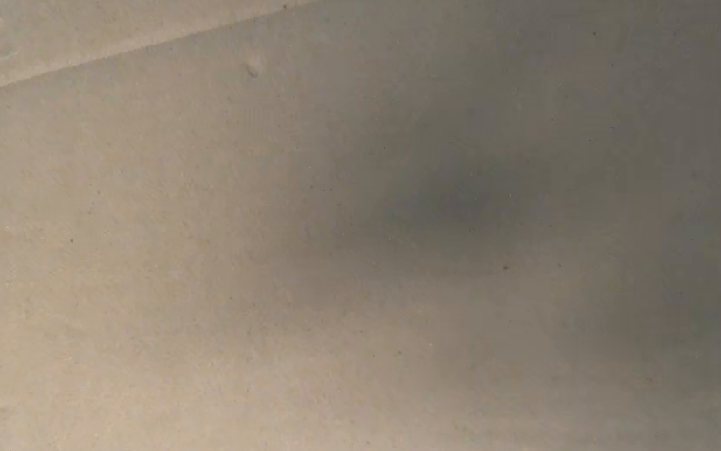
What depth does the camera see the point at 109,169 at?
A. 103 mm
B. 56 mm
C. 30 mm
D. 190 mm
D

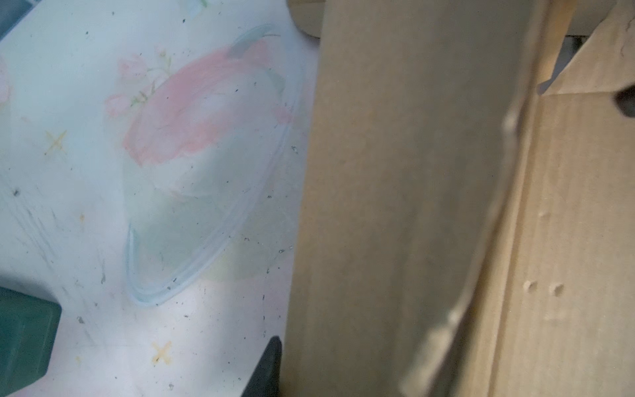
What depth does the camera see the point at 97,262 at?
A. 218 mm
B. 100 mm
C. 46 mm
A

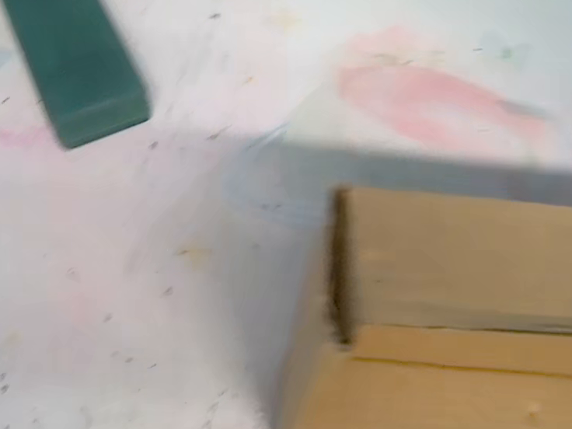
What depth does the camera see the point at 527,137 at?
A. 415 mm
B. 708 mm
A

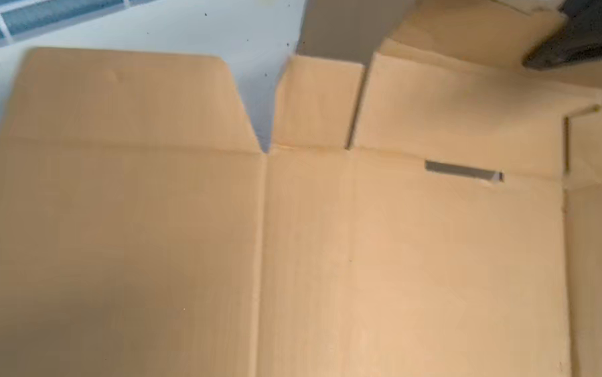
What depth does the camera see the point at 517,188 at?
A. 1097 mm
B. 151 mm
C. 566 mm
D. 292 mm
D

